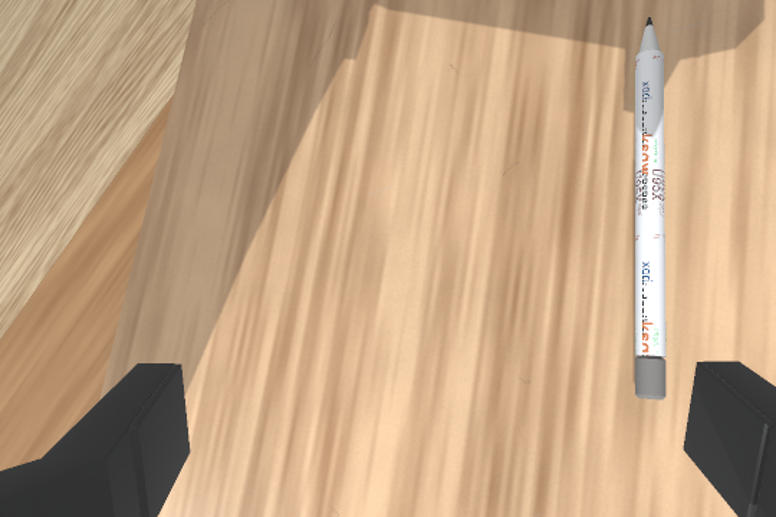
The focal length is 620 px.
To have my jaws aim straight at the pen, which way in my camera view: up or down?
Up
Lateral offset direction of the pen relative to the TCP: left or right?
Right
Robot, how far are your fingertips from point <549, 443>? In millimetres, please.
91 mm
up or down, gripper frame, gripper line to point <769, 216>, how far
In millimetres, please.
Up by 15 mm
